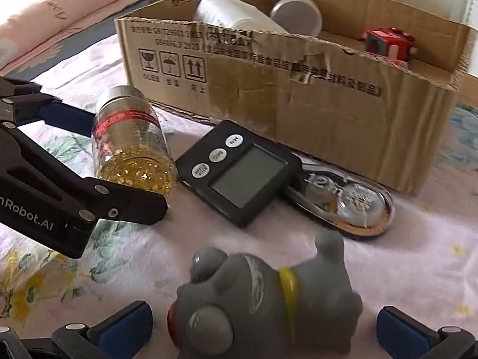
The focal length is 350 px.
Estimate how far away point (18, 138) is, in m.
0.131
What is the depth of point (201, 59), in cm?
20.8
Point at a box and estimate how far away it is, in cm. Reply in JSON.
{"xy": [333, 101], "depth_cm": 17.8}
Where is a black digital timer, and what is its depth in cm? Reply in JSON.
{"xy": [236, 170], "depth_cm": 19.3}
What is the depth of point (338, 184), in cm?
19.5
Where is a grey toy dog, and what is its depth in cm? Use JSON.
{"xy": [239, 314], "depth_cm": 11.1}
